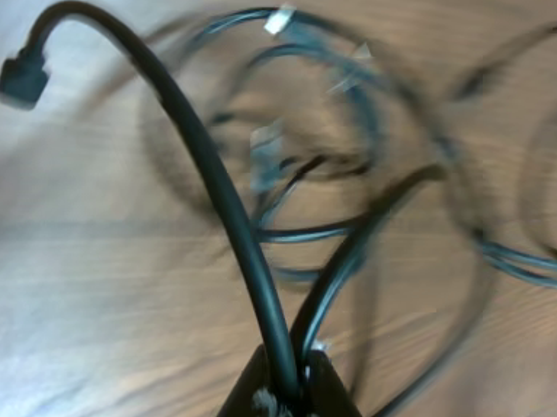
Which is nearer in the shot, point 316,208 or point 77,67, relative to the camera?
point 77,67

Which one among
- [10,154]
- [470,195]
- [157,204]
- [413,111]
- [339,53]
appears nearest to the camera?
[10,154]

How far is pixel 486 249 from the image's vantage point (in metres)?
0.463

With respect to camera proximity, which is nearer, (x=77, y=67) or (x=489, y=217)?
(x=77, y=67)

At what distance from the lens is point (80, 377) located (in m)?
0.252

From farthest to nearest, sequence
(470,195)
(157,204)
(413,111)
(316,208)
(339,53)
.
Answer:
(470,195)
(413,111)
(316,208)
(339,53)
(157,204)

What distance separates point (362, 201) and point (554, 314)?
17.53 inches

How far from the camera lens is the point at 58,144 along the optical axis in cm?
21.5

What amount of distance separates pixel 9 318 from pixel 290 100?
0.184 m

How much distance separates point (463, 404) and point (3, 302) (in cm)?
49.1

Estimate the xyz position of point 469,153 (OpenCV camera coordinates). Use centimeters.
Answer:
(16.5, -4.8, 40.2)

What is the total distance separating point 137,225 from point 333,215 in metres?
0.137

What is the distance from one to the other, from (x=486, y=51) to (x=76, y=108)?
0.319 meters

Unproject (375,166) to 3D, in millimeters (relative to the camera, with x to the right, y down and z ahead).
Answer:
(71, -30, 338)

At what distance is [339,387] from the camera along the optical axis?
74 mm

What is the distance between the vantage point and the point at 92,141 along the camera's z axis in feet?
0.731

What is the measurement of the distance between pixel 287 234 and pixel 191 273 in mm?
68

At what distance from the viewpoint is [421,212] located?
384mm

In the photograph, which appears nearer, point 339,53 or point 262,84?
point 262,84

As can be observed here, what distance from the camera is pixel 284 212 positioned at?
30.1 cm

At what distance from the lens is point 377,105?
32.2 centimetres

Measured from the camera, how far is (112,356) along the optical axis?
0.851 feet

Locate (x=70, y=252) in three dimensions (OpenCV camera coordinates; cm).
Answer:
(-10.0, 2.1, 23.1)
